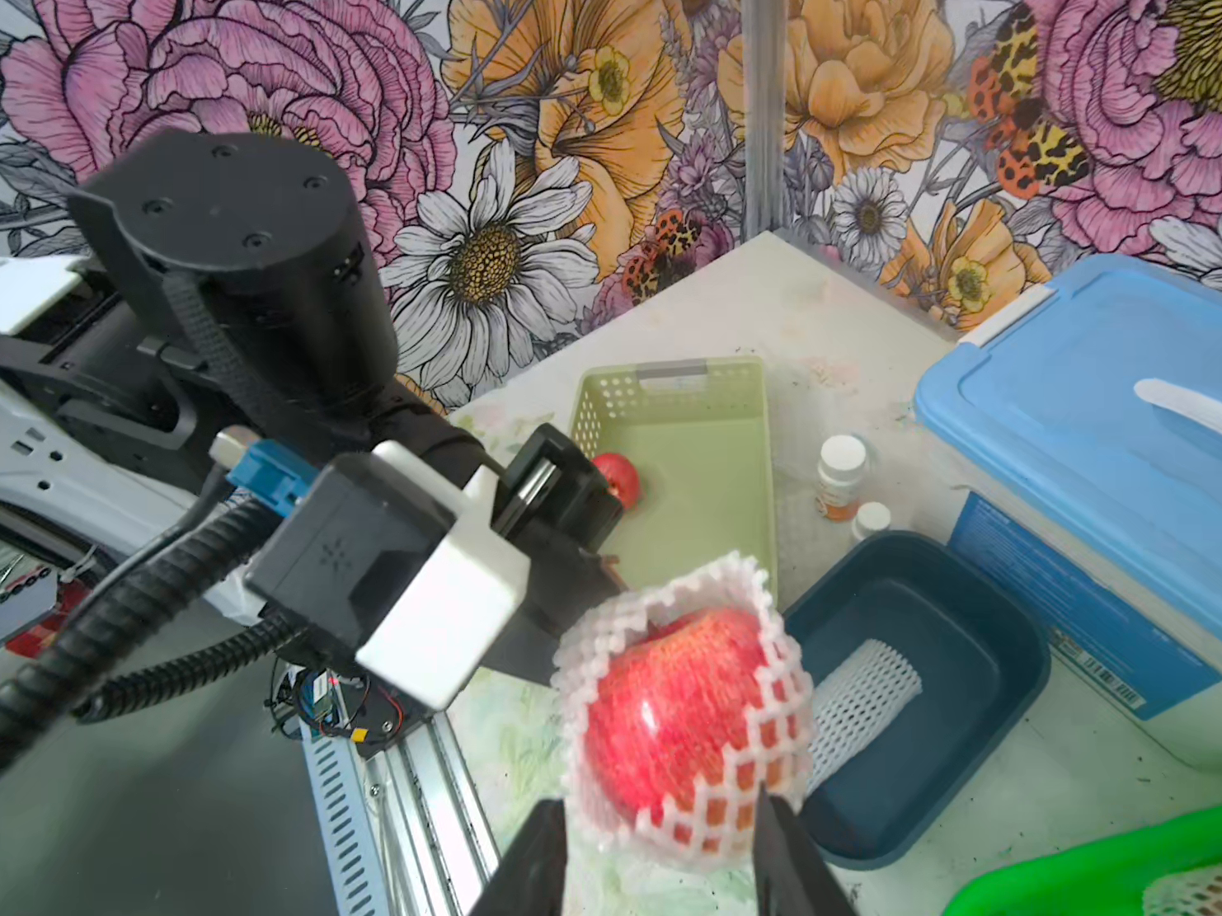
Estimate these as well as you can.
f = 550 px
> Does the right side of the frame lie nearer to the bright green basket at pixel (1078, 895) than the left side does?
Yes
> Which side border of the image, right or left, has more space between it and the bright green basket at pixel (1078, 895)?
Left
